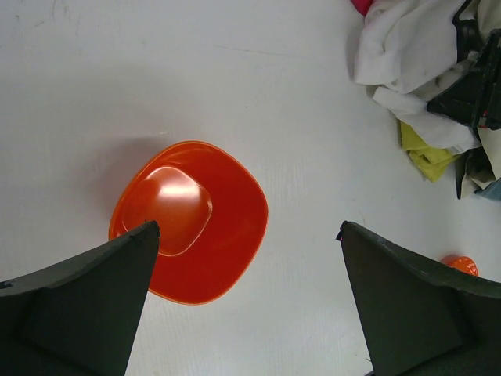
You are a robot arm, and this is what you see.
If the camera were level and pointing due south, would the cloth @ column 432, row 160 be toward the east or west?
West
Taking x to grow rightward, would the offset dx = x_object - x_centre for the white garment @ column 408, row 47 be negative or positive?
Positive
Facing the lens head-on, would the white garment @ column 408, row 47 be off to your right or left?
Left
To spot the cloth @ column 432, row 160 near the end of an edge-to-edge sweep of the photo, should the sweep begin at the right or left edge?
Left
